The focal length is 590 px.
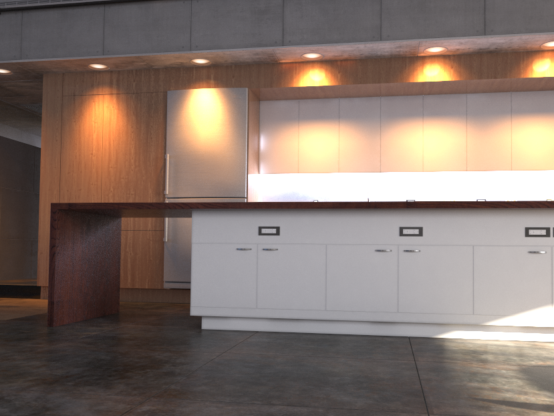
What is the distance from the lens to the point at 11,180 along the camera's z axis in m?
8.37

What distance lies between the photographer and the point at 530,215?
409cm

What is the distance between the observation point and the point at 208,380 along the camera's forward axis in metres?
2.71

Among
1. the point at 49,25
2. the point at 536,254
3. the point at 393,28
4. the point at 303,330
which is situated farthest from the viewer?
the point at 49,25

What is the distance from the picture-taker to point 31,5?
6.76 meters

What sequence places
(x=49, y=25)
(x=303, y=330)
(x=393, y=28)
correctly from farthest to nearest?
1. (x=49, y=25)
2. (x=393, y=28)
3. (x=303, y=330)

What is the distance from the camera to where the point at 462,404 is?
91.5 inches

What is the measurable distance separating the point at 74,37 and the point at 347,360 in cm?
509

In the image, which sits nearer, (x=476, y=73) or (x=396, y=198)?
(x=476, y=73)

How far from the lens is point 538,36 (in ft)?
19.0

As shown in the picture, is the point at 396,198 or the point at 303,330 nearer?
the point at 303,330

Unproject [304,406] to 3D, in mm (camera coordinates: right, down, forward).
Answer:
(107, 771, 2281)

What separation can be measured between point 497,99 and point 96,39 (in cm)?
454

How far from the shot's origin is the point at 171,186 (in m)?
6.77

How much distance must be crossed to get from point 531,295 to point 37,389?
3174mm

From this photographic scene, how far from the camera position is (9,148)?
27.3ft

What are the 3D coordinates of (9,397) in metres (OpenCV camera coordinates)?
(-1.08, 0.76, 2.37)

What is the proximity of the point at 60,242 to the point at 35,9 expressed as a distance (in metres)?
3.32

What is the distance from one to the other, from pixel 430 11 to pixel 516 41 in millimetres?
904

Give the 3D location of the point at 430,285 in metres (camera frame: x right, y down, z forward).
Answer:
(1.09, 0.55, 4.17)

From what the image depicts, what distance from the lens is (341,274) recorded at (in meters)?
4.30

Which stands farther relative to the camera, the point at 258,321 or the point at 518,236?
the point at 258,321

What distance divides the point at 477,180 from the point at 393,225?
313 cm
